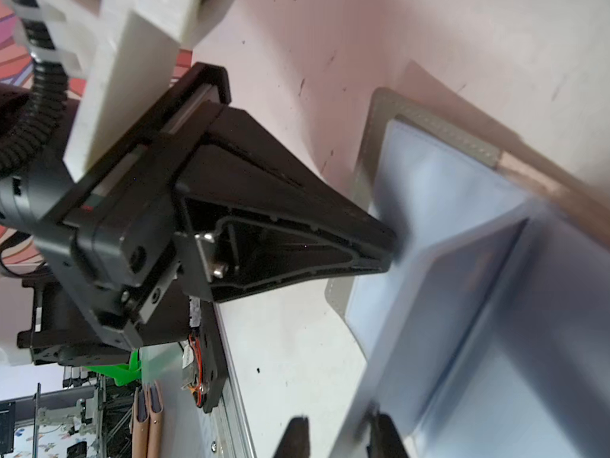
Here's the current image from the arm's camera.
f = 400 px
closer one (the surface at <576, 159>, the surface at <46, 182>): the surface at <576, 159>
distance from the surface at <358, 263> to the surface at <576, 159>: 8.4 cm
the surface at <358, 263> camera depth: 15.8 cm
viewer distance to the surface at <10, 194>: 16.6 cm
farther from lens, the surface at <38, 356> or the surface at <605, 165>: the surface at <38, 356>
